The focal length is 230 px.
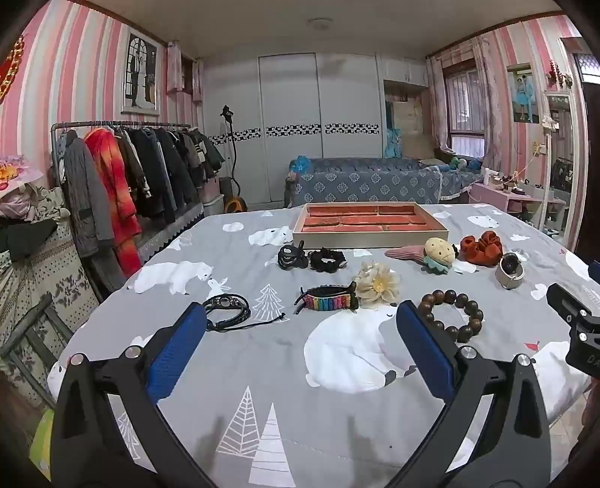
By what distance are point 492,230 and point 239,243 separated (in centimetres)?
66.5

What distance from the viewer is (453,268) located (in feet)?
1.137

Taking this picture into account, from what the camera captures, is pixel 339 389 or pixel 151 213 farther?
pixel 151 213

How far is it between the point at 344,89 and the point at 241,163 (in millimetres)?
2123

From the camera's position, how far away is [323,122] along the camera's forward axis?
3.409 m

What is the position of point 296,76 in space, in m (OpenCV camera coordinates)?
(-0.049, -2.619, 3.077)

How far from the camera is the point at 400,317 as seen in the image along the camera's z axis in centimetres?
10.1

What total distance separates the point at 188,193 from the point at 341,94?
2895mm

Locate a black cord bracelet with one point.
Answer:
[229,312]

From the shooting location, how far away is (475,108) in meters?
2.236

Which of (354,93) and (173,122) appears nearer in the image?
(173,122)

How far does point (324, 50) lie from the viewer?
113.47 inches

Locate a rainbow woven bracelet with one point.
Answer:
(328, 300)

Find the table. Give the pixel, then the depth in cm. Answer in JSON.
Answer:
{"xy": [338, 432], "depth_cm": 14.0}

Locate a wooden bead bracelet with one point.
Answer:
(452, 314)

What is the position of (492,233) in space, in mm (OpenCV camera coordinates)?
(380, -11, 341)

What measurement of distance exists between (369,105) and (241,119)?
2.113m

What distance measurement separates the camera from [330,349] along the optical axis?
23.2 centimetres

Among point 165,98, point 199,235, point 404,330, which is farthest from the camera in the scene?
point 165,98

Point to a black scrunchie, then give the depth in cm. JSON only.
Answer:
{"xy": [327, 260], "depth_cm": 42.7}

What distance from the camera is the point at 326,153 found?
361.8 centimetres

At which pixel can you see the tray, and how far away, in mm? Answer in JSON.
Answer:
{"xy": [369, 237], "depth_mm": 446}

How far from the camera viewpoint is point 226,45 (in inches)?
98.17
